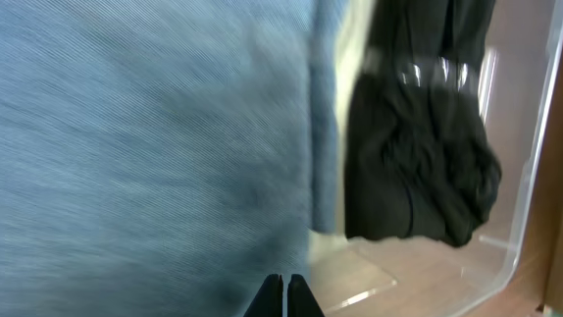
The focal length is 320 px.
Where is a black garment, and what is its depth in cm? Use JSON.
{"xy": [423, 170], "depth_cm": 18.5}
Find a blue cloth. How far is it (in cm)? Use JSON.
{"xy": [155, 121], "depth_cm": 10.5}
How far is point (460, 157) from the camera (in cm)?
17.5
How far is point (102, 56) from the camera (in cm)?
9.6
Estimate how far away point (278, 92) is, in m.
0.13
